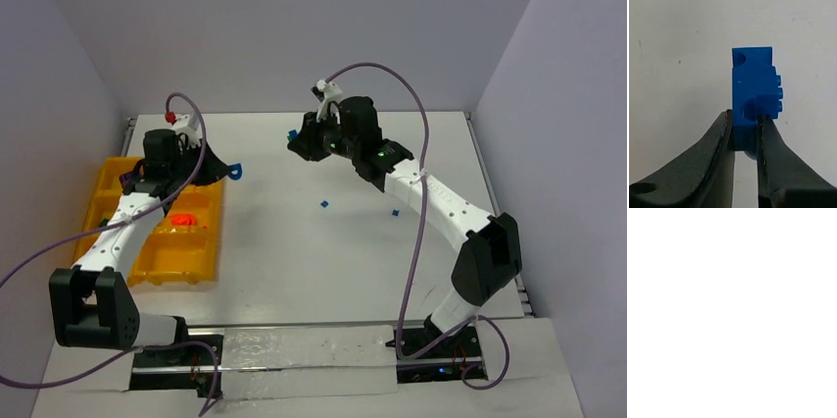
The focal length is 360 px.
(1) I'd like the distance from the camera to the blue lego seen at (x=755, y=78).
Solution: Roughly 15.2 cm from the viewpoint.
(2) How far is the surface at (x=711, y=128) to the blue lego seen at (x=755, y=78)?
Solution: About 3.8 cm apart.
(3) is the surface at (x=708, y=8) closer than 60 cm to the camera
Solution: Yes
